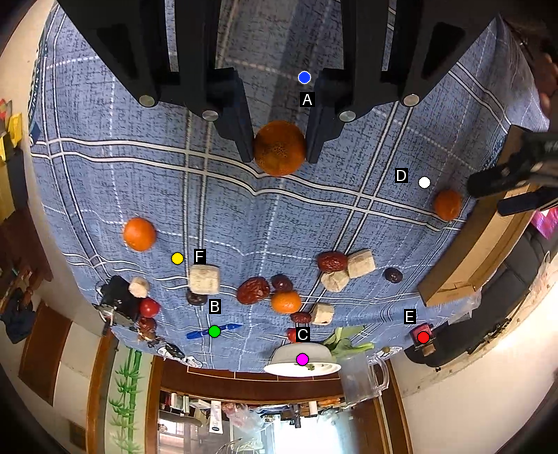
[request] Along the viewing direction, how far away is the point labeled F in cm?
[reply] The distance from the camera to the point labeled F is 21cm.
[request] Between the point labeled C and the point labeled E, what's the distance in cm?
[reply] Measured point to point, the point labeled C and the point labeled E are 35cm apart.
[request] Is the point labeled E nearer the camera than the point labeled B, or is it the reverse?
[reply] Between the point labeled E and the point labeled B, the one that comes first in depth is the point labeled B.
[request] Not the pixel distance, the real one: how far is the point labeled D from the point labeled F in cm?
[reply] The distance from the point labeled D to the point labeled F is 27cm.
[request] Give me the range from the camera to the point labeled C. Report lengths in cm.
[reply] The range from the camera to the point labeled C is 31cm.
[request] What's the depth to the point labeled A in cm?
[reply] In camera coordinates, the point labeled A has a depth of 12cm.
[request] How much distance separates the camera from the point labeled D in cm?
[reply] The camera is separated from the point labeled D by 18cm.
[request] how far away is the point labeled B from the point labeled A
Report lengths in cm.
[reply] The distance separating the point labeled A and the point labeled B is roughly 37cm.
